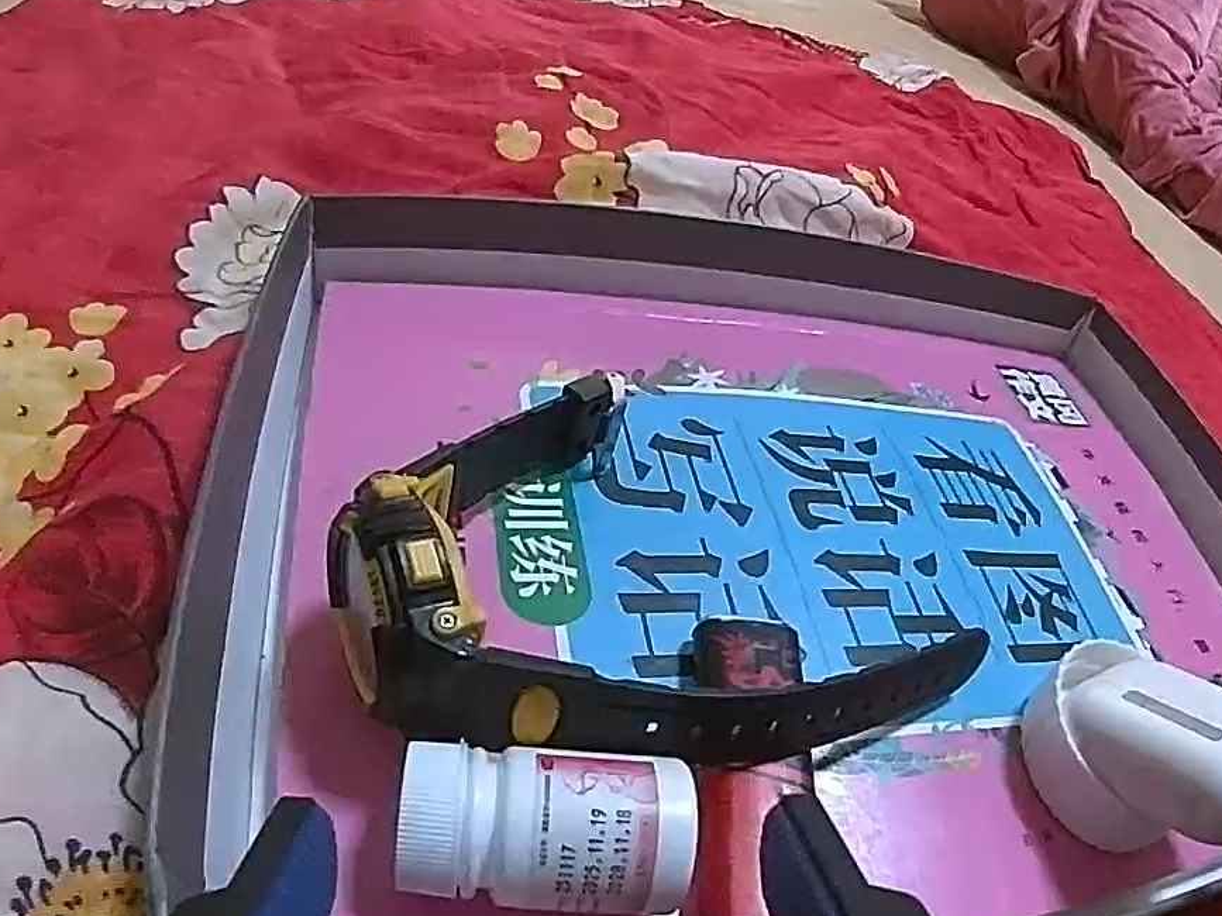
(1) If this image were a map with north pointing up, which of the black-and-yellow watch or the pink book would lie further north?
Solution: The pink book
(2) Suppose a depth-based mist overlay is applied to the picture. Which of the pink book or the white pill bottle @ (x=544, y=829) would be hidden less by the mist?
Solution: The white pill bottle
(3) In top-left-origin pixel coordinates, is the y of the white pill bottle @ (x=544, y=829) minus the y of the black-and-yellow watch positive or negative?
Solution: Positive
